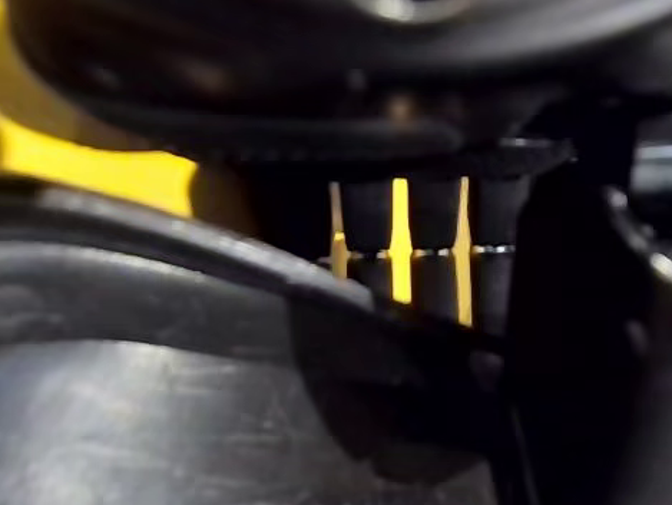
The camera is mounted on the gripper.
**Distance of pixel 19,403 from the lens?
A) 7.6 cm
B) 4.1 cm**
A

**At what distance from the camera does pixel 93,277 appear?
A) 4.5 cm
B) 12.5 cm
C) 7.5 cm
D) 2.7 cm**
C

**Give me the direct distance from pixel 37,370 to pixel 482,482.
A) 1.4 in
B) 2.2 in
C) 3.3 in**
C

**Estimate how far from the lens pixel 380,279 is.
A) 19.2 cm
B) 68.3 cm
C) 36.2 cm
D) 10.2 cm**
D

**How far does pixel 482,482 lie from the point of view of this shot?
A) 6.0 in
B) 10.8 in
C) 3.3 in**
C

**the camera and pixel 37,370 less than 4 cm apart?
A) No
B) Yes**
A

